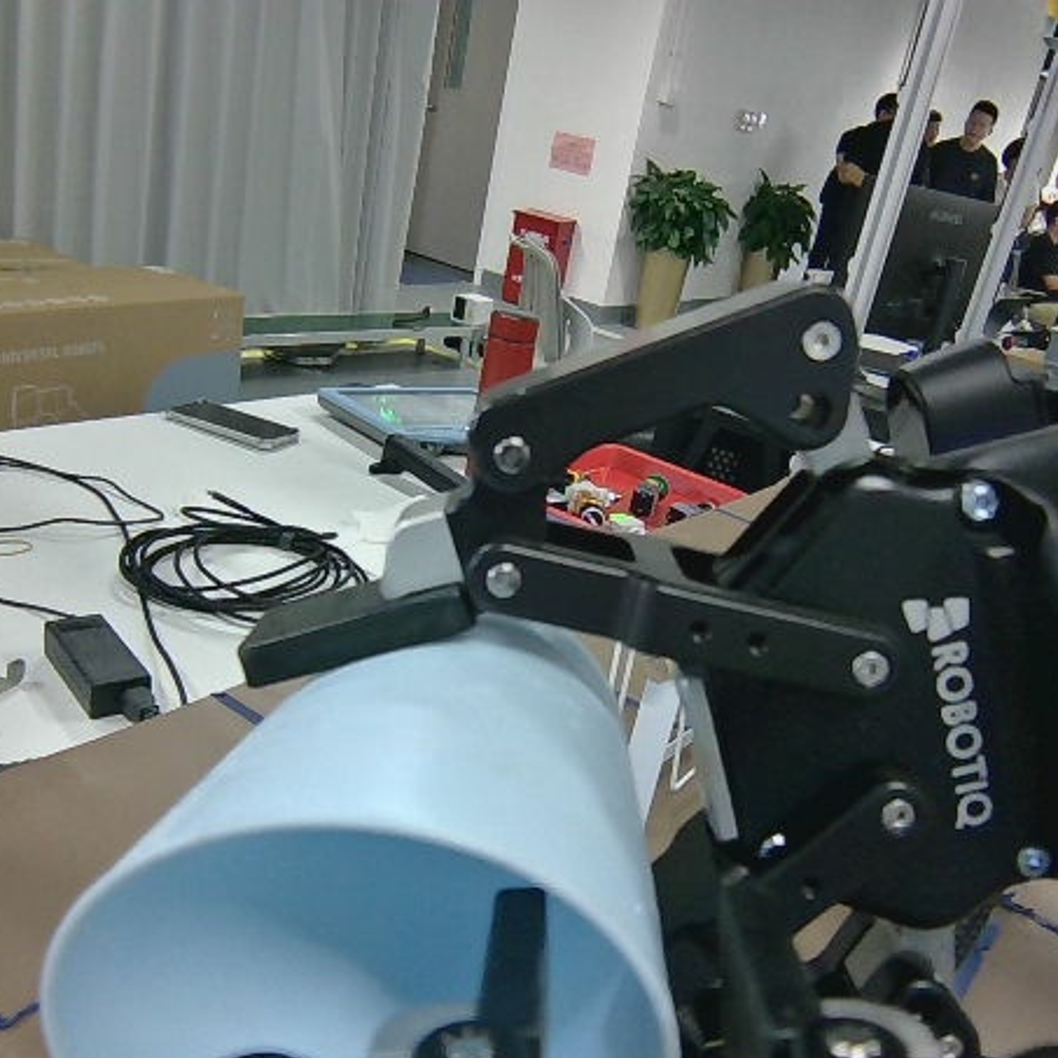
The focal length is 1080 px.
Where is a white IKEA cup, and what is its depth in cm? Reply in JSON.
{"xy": [300, 912], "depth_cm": 17.7}
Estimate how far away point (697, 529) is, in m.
1.20
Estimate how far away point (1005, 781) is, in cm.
17.5
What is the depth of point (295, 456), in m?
1.38
